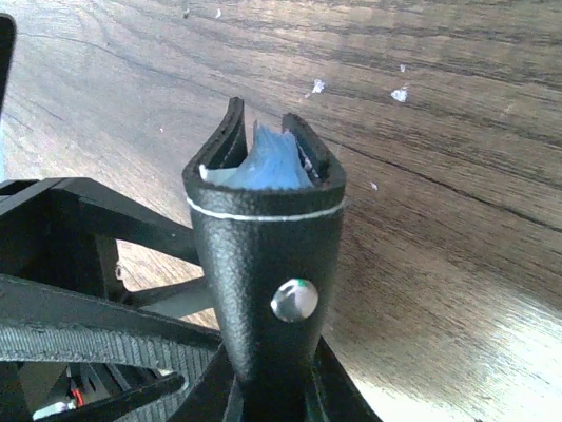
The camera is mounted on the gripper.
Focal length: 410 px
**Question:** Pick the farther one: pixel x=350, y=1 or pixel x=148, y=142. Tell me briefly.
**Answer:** Pixel x=148, y=142, it's more distant.

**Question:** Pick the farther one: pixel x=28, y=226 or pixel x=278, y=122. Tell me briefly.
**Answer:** Pixel x=278, y=122, it's more distant.

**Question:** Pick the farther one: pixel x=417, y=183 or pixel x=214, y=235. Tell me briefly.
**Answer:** Pixel x=417, y=183, it's more distant.

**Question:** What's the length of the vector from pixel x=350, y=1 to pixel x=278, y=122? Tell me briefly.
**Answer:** Somewhere around 5.1 centimeters.

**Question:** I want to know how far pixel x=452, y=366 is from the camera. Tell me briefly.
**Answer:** Somewhere near 12.8 centimeters.

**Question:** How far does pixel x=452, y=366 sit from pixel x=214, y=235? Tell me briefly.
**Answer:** approx 10.7 centimeters

